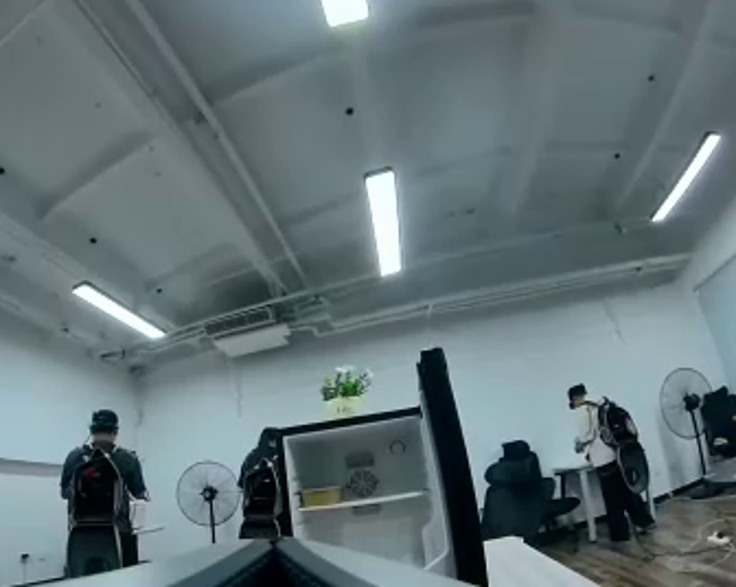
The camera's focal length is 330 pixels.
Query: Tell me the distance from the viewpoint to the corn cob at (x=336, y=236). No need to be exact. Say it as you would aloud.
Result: not in this picture
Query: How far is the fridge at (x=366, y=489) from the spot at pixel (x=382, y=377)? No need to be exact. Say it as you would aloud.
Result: three hundred centimetres
